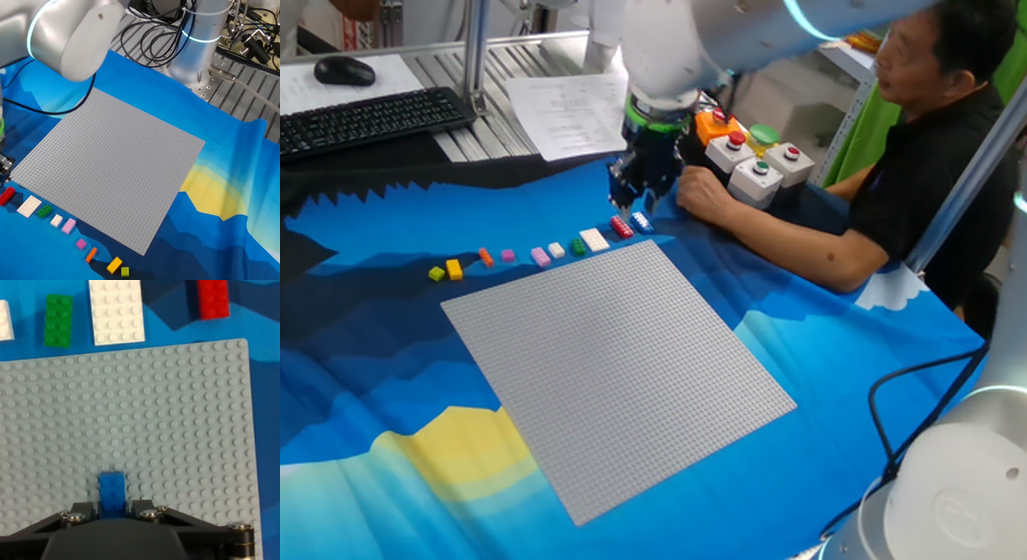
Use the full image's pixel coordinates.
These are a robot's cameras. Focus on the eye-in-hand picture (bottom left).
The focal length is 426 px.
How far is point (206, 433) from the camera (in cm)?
28.2
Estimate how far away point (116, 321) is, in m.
0.271
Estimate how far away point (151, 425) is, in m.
0.281
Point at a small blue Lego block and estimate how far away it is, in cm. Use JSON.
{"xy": [112, 488], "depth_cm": 27.1}
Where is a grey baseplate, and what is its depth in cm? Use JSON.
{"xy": [0, 437], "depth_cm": 27.9}
